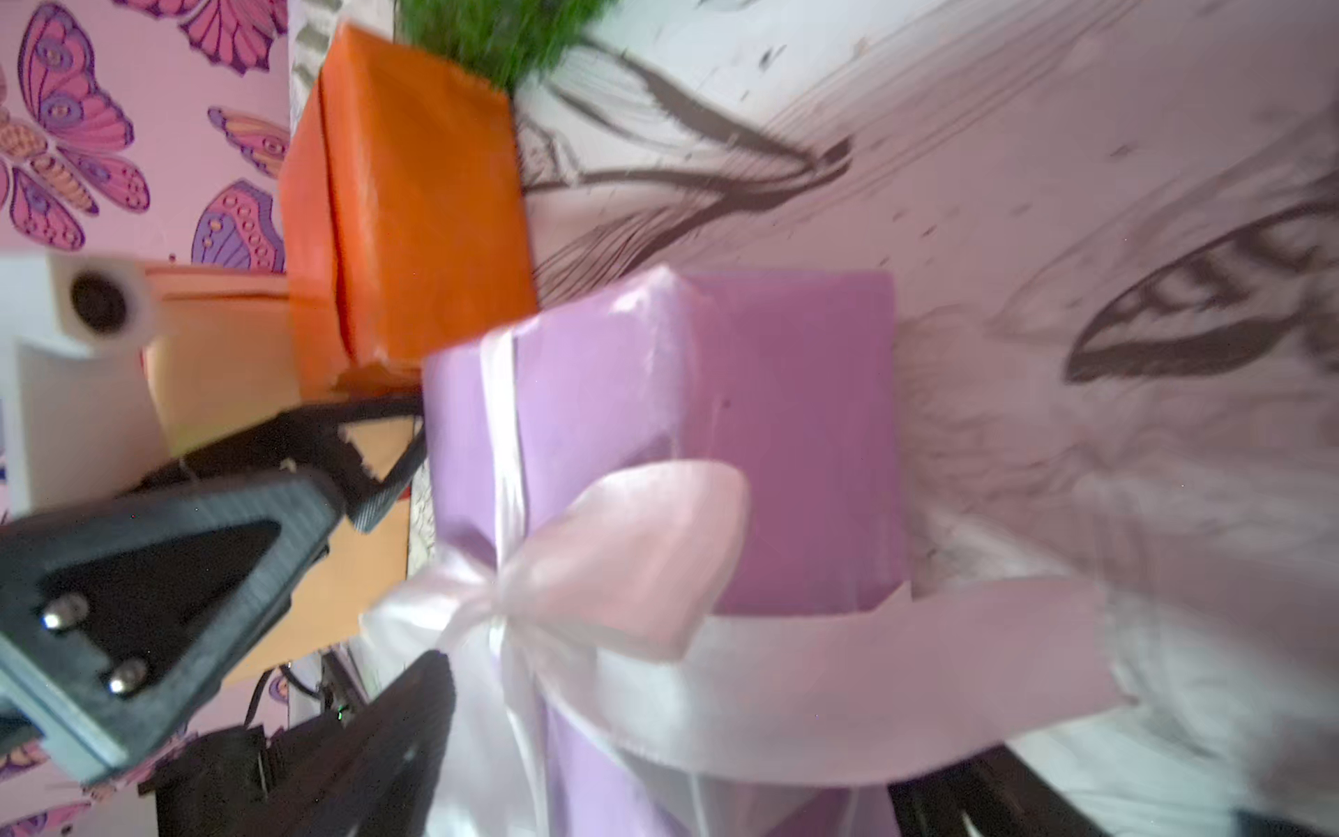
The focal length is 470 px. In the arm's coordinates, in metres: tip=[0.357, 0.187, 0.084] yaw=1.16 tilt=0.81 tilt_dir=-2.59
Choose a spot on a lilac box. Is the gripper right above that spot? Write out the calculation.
Lilac box: pixel (616, 399)
Spot straight below the gripper: (816, 570)
Offset right in the picture ≈ -0.009 m
Offset up in the picture ≈ 0.053 m
Picture right, in the arm's axes = (cos(yaw), sin(yaw)) = (cos(1.16), sin(1.16)) = (0.399, 0.917)
Picture up, in the arm's axes = (-sin(yaw), cos(yaw)) = (-0.917, 0.399)
Move = offset right × picture right + offset up × picture up = -0.009 × (0.399, 0.917) + 0.053 × (-0.917, 0.399) = (-0.052, 0.013) m
New position = tip + move = (0.357, 0.187) + (-0.052, 0.013) = (0.305, 0.200) m
Distance to move = √((-0.052)² + 0.013²) = 0.054 m
Lined up (within 0.02 m)? 0.054 ≥ 0.02, so no
